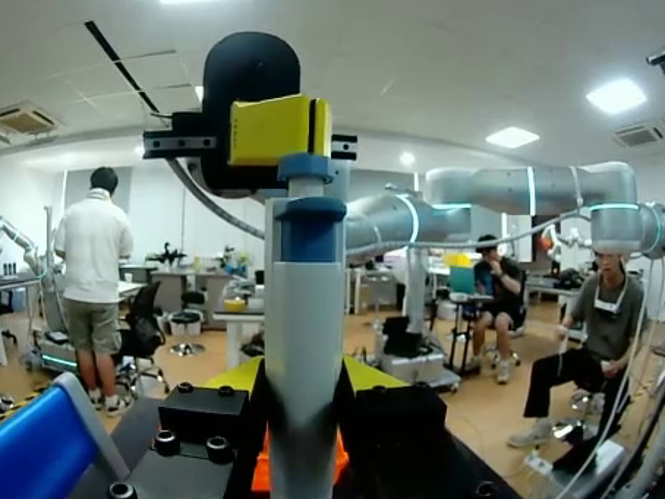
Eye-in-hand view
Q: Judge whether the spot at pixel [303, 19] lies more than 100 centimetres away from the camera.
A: yes
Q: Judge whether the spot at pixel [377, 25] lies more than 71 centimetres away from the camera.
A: yes
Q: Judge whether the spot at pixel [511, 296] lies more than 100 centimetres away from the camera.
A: yes
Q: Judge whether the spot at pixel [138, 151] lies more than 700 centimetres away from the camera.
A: no
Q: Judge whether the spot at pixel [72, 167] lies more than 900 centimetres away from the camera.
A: no
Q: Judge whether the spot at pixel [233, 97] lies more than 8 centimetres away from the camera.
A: yes
